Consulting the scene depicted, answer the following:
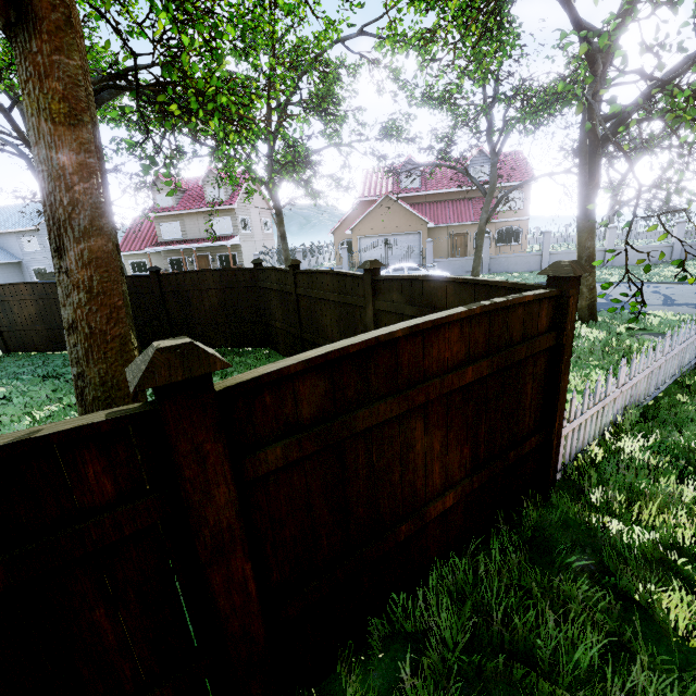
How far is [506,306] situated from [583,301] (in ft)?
31.6

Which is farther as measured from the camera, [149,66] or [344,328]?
[149,66]

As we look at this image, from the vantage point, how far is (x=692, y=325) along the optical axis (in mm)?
6207

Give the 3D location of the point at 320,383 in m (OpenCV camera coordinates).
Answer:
(-0.15, 0.19, 1.89)

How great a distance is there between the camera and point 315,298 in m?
7.20

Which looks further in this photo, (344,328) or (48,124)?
(344,328)

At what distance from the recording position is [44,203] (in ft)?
8.54

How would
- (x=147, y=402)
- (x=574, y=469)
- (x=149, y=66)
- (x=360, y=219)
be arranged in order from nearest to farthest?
(x=147, y=402) → (x=574, y=469) → (x=149, y=66) → (x=360, y=219)

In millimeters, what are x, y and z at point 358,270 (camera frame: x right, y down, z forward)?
(854, -6427, 28766)

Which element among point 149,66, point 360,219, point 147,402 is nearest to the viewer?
point 147,402

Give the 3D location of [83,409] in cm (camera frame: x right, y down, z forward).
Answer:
(-223, 52, 293)

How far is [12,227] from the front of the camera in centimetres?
3531

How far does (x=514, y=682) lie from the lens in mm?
2312

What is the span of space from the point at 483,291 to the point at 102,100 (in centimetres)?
1127

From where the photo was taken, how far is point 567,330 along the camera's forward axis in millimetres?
3225

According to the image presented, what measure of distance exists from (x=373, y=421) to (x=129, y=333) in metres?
2.33

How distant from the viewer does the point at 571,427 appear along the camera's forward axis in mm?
3971

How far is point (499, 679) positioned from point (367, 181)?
122 feet

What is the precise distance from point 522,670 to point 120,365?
3.68 m

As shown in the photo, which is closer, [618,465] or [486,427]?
[486,427]

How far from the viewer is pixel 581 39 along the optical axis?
5664 millimetres

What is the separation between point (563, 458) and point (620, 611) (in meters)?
1.65

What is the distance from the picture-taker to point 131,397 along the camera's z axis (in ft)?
10.0
